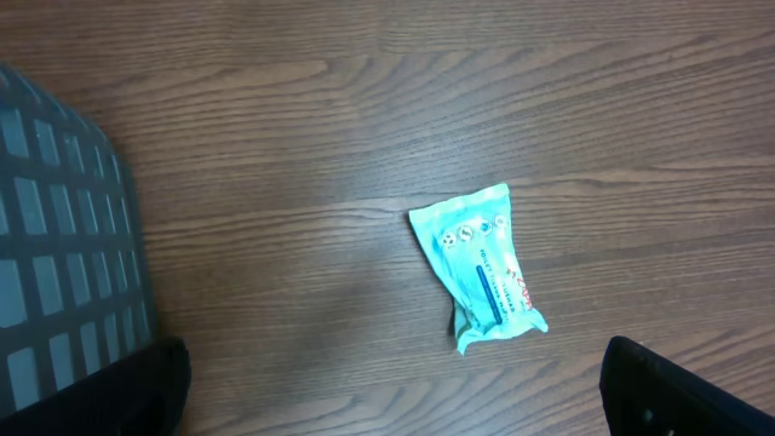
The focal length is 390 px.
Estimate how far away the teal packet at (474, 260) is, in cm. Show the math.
Real size ≈ 12.0 cm
Opposite edges: (457, 197), (497, 338)
Size in pixels = √((497 - 457)² + (338 - 197)²) = 147 px
Distance from the camera = focal length · real size / size in pixels = 390 · 12.0 / 147 = 31.8 cm
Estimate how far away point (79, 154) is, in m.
0.233
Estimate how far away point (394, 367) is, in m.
0.335
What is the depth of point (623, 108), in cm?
36.5
